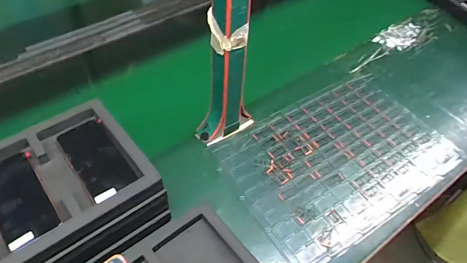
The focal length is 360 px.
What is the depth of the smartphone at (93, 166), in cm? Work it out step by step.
Edges: (78, 126), (119, 190)
Real span across the view ≈ 12.2 cm
Apparent span = √((119 − 78)² + (190 − 126)²) = 76 px
Distance = focal length × real span ÷ apparent span = 360 × 12.2 ÷ 76 = 57.8 cm
